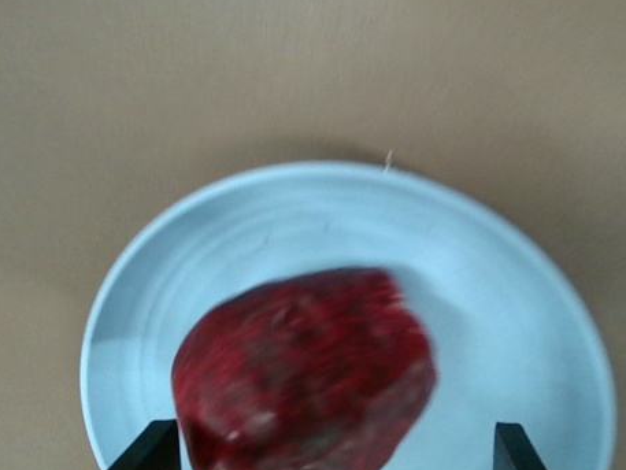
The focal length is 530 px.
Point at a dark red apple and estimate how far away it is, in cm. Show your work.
Location: (303, 380)
Endpoints: (188, 452), (424, 333)
Apparent size = sqrt((424 - 188)^2 + (452 - 333)^2) = 264 px
Actual size: about 7.7 cm
Distance = focal length * actual size / apparent size = 530 * 7.7 / 264 = 15.5 cm
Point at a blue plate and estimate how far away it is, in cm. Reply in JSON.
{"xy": [517, 341], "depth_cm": 19.6}
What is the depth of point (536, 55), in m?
0.177
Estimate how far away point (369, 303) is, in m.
0.166
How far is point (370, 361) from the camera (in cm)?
15.3
